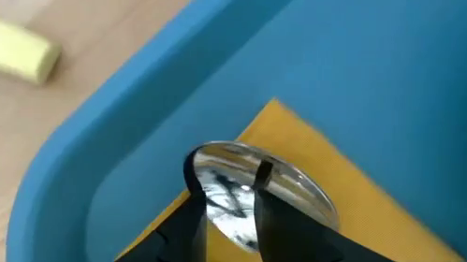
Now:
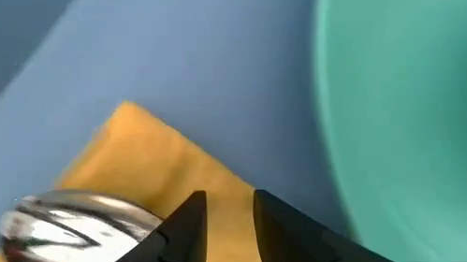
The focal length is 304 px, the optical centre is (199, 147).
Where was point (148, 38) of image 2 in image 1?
[334, 44]
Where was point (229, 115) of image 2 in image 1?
[398, 126]
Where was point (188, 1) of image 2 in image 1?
[378, 14]
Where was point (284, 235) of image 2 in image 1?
on the gripper
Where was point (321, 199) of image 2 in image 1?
out of view
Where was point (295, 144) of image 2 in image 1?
[460, 166]
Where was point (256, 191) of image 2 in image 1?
on the gripper
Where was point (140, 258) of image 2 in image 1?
on the gripper
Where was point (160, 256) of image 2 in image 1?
on the gripper
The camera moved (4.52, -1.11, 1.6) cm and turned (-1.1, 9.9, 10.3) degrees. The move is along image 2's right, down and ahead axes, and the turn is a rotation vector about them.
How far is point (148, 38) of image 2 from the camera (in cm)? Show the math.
Same point in image 1: (334, 44)
Lens distortion: small
Without the rotation = (334, 44) rotated by (1.1, -9.9, -10.3) degrees = (256, 26)
Shift in x = 256 − 148 = 108 px
Pixels from centre = 256 − 199 = 57 px
Depth = (focal length × move right − pixels from centre × move ahead) ÷ shift = (304 × 4.52 − 57 × 1.6) ÷ 108 = (1374.08 − 91.2) ÷ 108 = 1282.88 ÷ 108 = 11.9 cm
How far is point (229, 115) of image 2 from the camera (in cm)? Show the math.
Same point in image 1: (398, 126)
Lens distortion: small
Without the rotation = (398, 126) rotated by (1.1, -9.9, -10.3) degrees = (324, 94)
Shift in x = 324 − 229 = 95 px
Pixels from centre = 324 − 199 = 125 px
Depth = (focal length × move right − pixels from centre × move ahead) ÷ shift = (304 × 4.52 − 125 × 1.6) ÷ 95 = (1374.08 − 200) ÷ 95 = 1174.08 ÷ 95 = 12.4 cm
